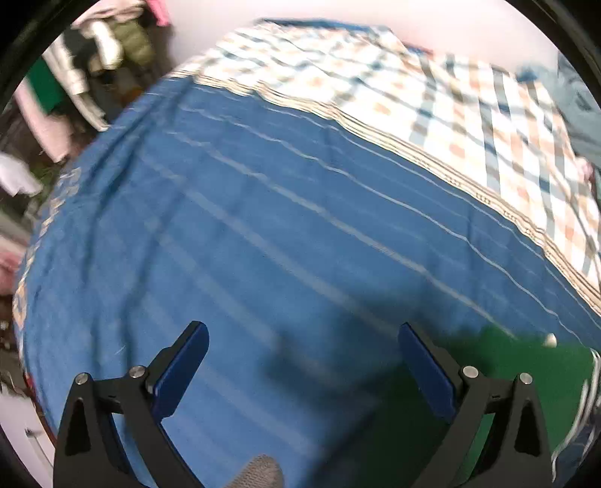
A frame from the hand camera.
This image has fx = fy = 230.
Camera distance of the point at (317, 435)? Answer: 161 mm
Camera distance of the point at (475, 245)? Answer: 222 mm
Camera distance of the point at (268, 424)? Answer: 167 mm
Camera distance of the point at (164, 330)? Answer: 202 mm
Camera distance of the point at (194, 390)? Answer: 179 mm
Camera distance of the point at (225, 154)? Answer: 292 mm
